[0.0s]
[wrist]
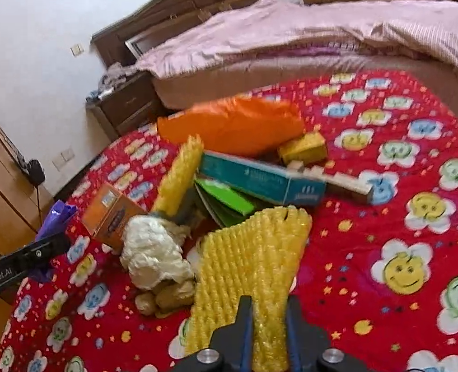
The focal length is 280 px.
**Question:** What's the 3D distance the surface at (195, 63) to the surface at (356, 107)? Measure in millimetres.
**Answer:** About 1348 millimetres.

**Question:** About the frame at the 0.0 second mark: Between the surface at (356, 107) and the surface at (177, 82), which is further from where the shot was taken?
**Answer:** The surface at (177, 82).

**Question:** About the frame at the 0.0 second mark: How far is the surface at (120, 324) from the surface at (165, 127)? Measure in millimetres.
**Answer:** About 161 millimetres.

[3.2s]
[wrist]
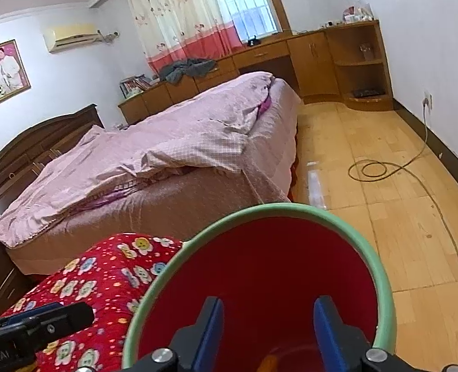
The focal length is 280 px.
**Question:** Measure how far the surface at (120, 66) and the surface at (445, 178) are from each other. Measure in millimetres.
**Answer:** About 4075 millimetres.

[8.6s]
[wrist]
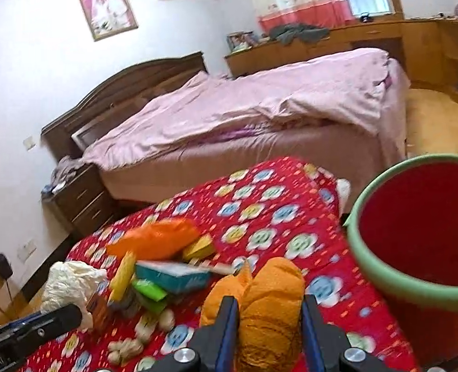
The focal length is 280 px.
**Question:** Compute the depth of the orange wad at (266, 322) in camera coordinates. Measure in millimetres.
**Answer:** About 99 millimetres.

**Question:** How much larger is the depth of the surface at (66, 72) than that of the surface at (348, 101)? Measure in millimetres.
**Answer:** About 1175 millimetres.

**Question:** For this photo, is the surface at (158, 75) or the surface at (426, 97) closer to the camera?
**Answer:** The surface at (426, 97).

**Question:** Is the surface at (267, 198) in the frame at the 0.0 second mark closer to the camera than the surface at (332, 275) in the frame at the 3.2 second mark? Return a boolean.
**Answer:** True

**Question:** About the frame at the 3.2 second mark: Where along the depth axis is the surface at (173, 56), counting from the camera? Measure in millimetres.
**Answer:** About 3341 millimetres.

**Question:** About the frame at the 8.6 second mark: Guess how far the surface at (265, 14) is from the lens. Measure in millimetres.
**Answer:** About 3240 millimetres.

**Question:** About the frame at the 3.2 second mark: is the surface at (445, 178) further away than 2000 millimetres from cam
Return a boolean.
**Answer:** False

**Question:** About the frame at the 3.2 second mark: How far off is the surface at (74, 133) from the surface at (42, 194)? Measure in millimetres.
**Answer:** About 1152 millimetres.

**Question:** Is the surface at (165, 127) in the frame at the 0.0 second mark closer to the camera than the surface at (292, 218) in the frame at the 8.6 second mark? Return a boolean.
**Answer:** True

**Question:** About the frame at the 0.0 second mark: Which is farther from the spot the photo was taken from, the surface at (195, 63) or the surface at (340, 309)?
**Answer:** The surface at (195, 63).

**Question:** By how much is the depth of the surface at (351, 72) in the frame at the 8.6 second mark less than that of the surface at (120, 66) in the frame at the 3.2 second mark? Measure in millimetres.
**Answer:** 2355 millimetres.

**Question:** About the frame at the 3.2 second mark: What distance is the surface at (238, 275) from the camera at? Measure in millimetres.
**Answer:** About 315 millimetres.

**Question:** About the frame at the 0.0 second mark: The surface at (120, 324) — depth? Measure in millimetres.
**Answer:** About 182 millimetres.

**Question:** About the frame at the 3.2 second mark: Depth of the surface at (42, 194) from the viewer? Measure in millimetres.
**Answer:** About 1737 millimetres.

